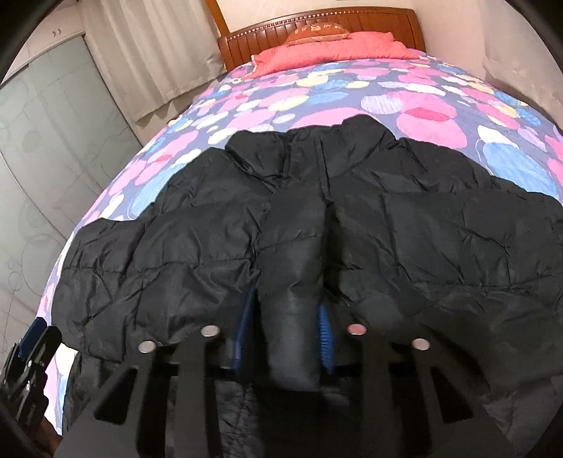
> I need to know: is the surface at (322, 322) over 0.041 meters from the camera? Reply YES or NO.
YES
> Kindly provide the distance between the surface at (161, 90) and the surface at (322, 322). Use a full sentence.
The vector from the surface at (161, 90) to the surface at (322, 322) has a length of 2.086 meters.
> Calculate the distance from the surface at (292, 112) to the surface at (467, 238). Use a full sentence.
From the surface at (292, 112) to the surface at (467, 238) it is 0.386 meters.
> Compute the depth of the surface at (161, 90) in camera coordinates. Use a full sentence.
The surface at (161, 90) sits 1.310 meters from the camera.
